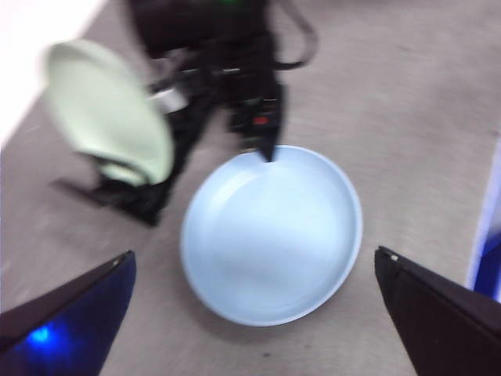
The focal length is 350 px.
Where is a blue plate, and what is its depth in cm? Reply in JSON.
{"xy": [272, 230], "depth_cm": 41.0}
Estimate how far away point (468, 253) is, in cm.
32.9
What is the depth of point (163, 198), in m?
0.477
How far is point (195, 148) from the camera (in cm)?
50.4
